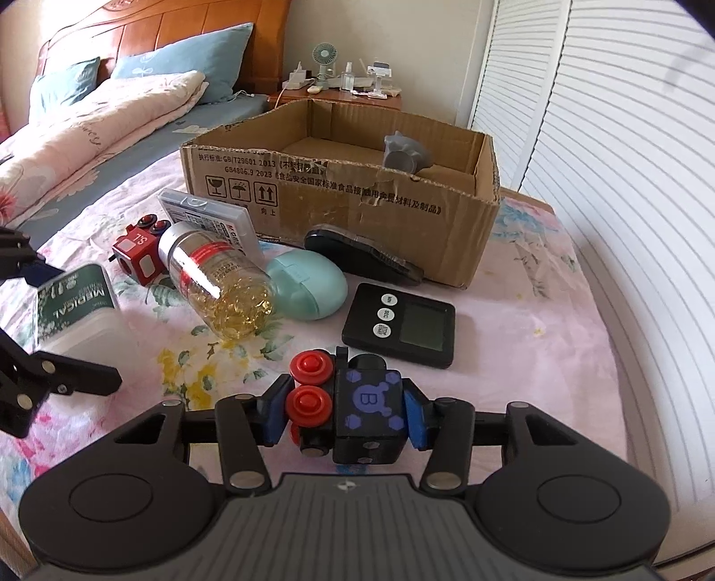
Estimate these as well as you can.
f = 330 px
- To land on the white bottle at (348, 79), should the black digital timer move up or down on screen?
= up
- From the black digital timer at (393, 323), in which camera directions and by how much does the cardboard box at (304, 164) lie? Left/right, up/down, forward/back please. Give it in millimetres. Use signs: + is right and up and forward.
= (-58, 107, 7)
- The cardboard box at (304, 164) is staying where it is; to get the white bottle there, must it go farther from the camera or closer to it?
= closer
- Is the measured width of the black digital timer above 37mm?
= Yes
